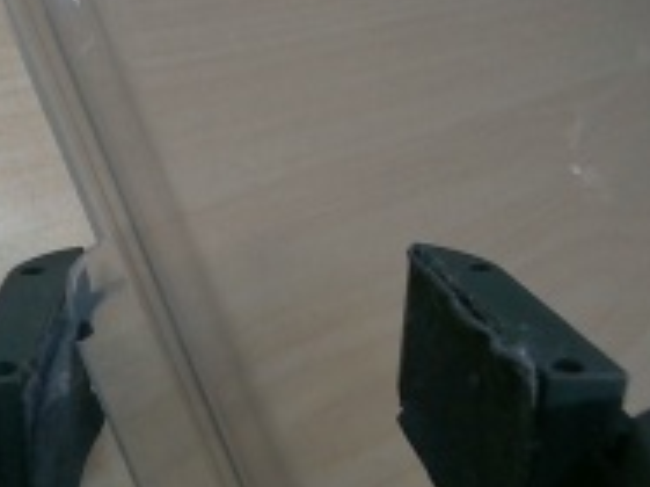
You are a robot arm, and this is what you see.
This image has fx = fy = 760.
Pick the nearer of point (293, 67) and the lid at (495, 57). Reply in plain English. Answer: Measured from the camera, the closer of point (293, 67) and the lid at (495, 57) is point (293, 67).
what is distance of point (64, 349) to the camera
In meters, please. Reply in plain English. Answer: From where the picture was taken, point (64, 349) is about 0.080 m away.
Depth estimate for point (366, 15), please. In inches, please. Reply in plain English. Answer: The depth of point (366, 15) is 7.2 in.
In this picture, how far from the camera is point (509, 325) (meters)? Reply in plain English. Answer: Point (509, 325) has a depth from the camera of 0.082 m.
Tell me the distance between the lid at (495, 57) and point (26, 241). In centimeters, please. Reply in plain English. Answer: From the lid at (495, 57) to point (26, 241) it is 14.0 cm.
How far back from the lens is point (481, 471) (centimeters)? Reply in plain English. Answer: In camera coordinates, point (481, 471) has a depth of 8.3 cm.
